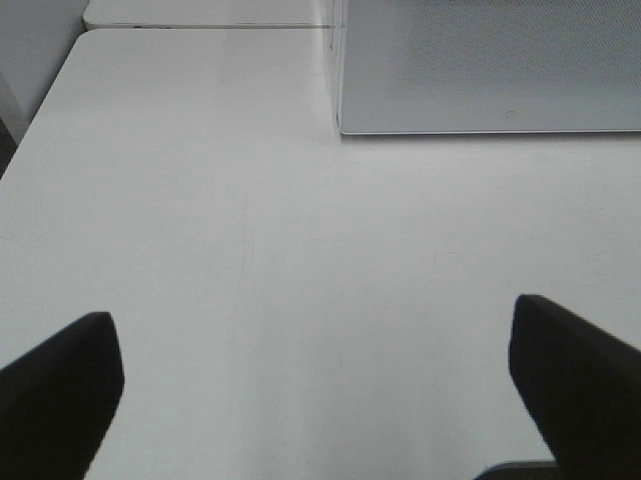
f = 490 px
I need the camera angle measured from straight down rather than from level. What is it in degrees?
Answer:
39
